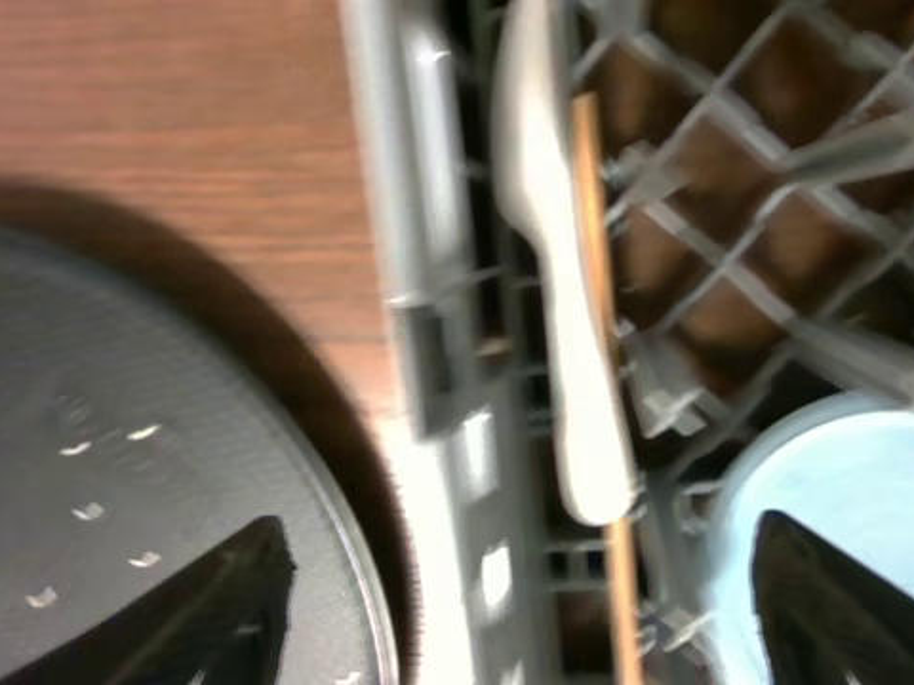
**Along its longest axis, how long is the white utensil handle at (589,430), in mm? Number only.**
91

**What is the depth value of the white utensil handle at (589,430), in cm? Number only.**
20.3

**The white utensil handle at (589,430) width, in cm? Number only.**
2.1

